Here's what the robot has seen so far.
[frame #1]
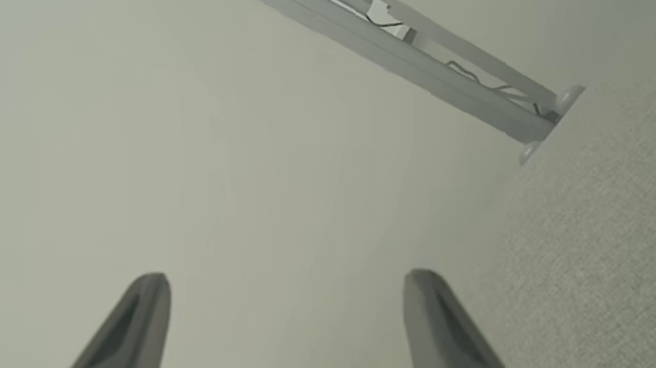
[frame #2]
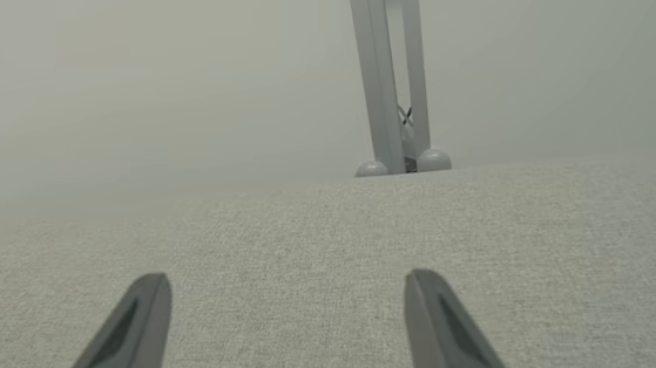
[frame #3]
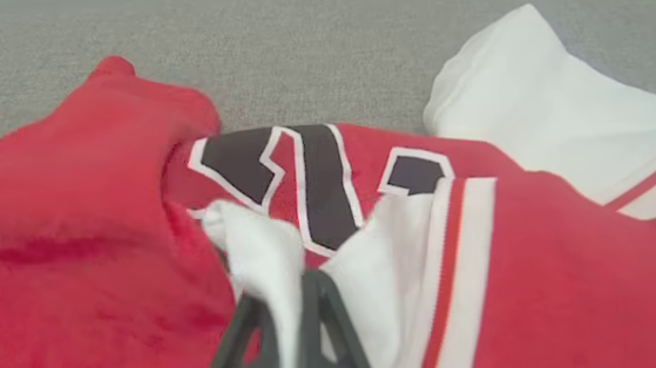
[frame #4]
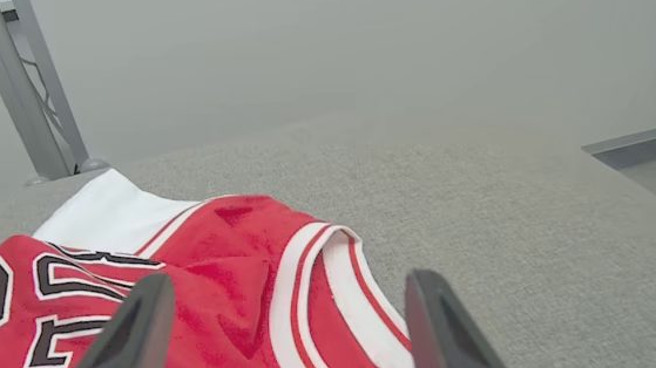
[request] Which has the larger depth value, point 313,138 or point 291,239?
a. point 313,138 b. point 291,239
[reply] a.
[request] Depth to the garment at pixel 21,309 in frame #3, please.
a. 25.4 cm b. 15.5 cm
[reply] b.
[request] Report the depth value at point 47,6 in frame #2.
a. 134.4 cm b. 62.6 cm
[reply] b.
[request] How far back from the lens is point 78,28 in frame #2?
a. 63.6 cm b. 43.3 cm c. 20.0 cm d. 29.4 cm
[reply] a.
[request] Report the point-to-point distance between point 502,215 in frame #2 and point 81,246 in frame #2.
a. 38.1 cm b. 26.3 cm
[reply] b.
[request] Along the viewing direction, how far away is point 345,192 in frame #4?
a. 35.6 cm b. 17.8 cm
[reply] a.
